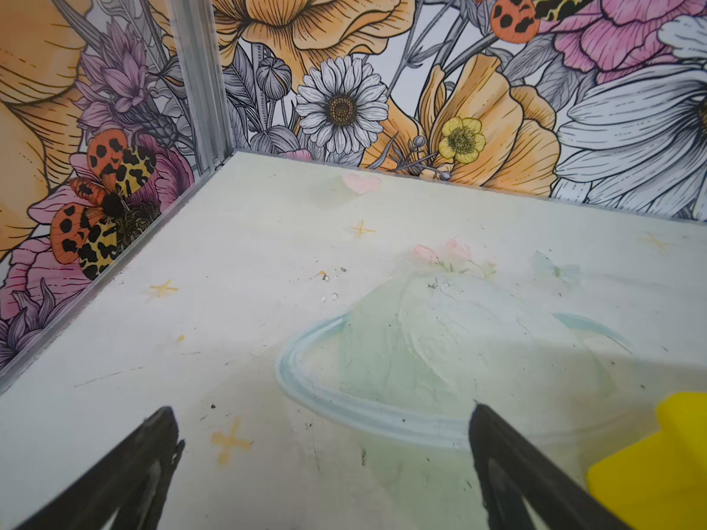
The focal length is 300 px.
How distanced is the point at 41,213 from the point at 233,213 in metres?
0.165

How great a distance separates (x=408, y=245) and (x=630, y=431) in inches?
7.93

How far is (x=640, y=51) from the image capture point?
1.110 ft

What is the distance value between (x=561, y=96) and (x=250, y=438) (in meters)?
0.464

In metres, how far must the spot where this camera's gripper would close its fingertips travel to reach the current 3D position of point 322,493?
0.099

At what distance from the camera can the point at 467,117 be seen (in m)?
0.404

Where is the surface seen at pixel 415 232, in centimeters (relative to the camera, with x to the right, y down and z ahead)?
(6.6, -3.4, 33.8)

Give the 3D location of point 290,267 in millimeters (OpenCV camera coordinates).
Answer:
(-62, 2, 279)

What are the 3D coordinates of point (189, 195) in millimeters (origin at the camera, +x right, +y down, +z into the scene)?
(-253, -100, 434)

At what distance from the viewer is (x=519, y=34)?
34.2 centimetres

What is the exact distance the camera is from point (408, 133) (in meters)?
0.430

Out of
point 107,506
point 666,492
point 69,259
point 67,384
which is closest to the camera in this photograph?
point 107,506

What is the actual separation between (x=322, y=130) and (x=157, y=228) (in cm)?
26.7

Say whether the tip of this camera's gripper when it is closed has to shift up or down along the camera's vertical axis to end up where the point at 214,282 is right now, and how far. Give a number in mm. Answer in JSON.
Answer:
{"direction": "up", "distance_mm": 34}

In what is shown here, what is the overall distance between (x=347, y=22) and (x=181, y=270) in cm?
33.4

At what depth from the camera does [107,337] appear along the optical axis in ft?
0.684

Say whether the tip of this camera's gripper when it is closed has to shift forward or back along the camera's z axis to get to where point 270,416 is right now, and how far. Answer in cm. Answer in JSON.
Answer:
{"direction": "forward", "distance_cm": 9.3}

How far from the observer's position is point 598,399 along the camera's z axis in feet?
0.737

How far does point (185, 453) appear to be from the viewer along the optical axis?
0.168m

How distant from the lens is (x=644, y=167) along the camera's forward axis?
410 mm

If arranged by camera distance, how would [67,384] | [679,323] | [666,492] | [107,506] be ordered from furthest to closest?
[679,323] → [67,384] → [666,492] → [107,506]

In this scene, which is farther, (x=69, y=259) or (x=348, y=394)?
(x=69, y=259)

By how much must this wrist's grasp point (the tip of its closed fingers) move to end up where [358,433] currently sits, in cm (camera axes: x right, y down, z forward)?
(1.2, 5.0, 9.3)

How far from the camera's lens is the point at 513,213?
382 mm

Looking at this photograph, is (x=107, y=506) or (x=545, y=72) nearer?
(x=107, y=506)

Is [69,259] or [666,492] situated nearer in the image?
[666,492]

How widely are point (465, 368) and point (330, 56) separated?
0.378 meters
